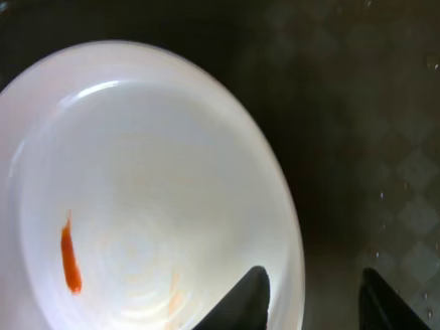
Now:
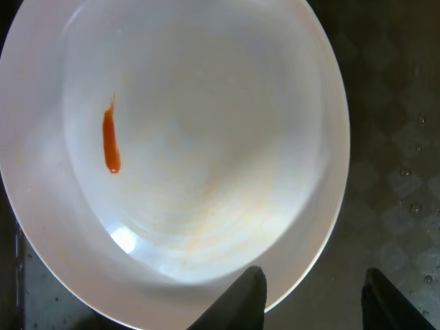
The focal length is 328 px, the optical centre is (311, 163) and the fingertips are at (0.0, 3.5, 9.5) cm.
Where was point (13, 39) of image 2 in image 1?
out of view
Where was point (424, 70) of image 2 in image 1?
[373, 144]
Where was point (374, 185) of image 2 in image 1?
[344, 272]
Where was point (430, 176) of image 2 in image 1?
[402, 254]
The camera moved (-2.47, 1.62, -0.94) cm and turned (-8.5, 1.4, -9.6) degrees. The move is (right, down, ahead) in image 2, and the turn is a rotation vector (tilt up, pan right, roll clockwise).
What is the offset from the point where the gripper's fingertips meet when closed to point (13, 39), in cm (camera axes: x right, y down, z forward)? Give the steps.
Same point in image 1: out of view, so can't triangulate
Depth ≈ 16.7 cm
Right of the camera ≈ -15.3 cm
Down from the camera ≈ -6.4 cm
Offset = (right, down, depth) - fingertips = (-15.3, -6.4, 16.7) - (0.0, 3.5, 9.5) = (-15.3, -9.9, 7.2) cm
If I closed now, would that point be between the fingertips? no
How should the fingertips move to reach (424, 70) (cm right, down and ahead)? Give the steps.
Same point in image 1: (373, 144)
Lens distortion: small
Without the rotation = (373, 144) rotated by (8.5, -1.4, 9.6) degrees = (372, 105)
Disparity in x = 372 - 424 = -52 px
Pixels from centre = 372 - 311 = 61 px
Depth = (focal length × move right - pixels from centre × move ahead) / disparity = (328 × (-2.47) - 61 × (-0.94)) / (-52) = (-810.16 - (-57.34)) / (-52) = -752.82 / (-52) = 14.5 cm
Right of the camera = (x - centre x) × depth / focal length = (424 - 311) × 14.5 / 328 = 5.0 cm
Down from the camera = (y - centre y) × depth / focal length = (70 - 163) × 14.5 / 328 = -4.1 cm
Offset = (right, down, depth) - fingertips = (5.0, -4.1, 14.5) - (0.0, 3.5, 9.5) = (5.0, -7.6, 5.0) cm
If I closed now, would that point be between the fingertips? no
